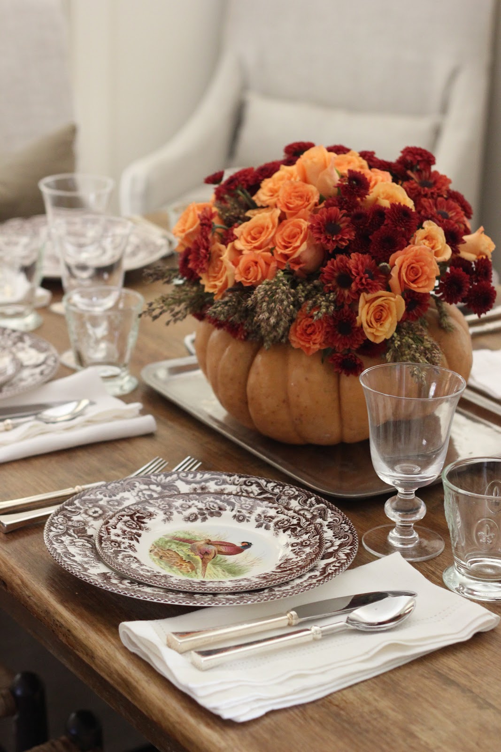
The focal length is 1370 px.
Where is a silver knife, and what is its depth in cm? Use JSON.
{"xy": [281, 620], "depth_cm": 110.7}
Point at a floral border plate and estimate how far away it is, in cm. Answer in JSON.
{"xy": [118, 494], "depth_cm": 128.4}
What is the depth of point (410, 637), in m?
1.10
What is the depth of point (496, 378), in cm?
159.7
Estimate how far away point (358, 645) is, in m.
1.10
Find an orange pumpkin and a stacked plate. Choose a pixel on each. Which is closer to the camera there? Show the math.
Orange pumpkin: at (303, 383), depth ≈ 137.0 cm
Stacked plate: at (200, 538), depth ≈ 122.9 cm
Comparison: 122.9 < 137.0
Closer: stacked plate
